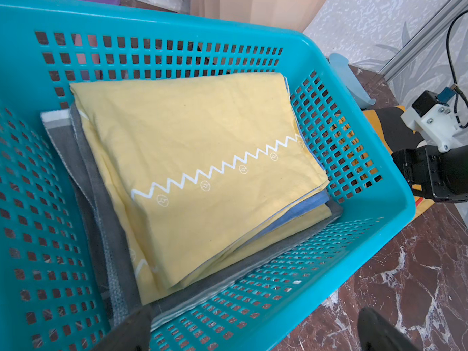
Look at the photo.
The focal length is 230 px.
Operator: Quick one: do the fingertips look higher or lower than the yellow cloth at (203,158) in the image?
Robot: lower
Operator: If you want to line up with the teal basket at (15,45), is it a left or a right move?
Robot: left
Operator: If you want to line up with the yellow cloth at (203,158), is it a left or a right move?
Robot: left
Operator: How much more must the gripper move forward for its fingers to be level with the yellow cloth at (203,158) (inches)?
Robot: approx. 6.3in
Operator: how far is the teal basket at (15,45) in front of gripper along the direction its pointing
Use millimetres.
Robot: approx. 120mm
